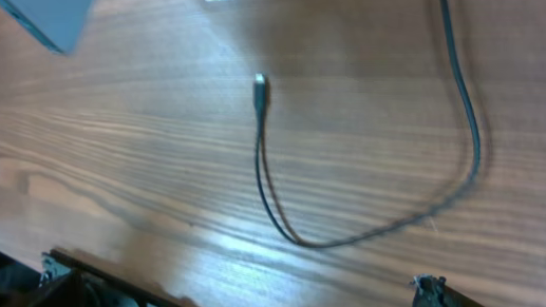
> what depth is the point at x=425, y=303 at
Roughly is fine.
9 cm
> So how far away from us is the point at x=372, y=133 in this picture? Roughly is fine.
28 cm
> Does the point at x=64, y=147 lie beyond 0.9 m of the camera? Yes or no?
No
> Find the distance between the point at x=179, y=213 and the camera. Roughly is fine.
39 cm
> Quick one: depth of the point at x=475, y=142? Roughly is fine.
25 cm
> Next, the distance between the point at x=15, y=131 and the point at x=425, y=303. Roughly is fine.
68 cm
